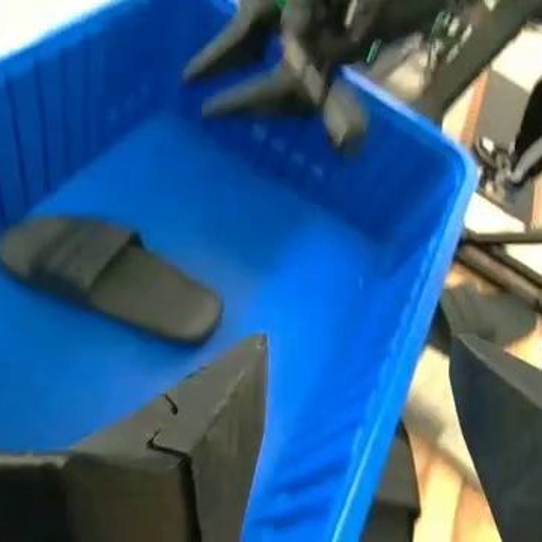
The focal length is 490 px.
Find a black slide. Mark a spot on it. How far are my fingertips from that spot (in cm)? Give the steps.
Where the fingertips would meet: at (370, 360), depth ≈ 11.0 cm
Black slide: at (76, 256), depth ≈ 50.6 cm
Ahead = object depth - fingertip depth = 50.6 - 11.0 = 39.6 cm
Right of the fingertips ≈ -27.0 cm
Down from the fingertips ≈ -3.9 cm
Distance = sqrt(ahead^2 + right^2 + down^2) = sqrt(39.6^2 + (-27.0)^2 + (-3.9)^2) = 48.1 cm
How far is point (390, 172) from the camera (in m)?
0.636
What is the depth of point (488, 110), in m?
2.660
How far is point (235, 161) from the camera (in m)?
0.711
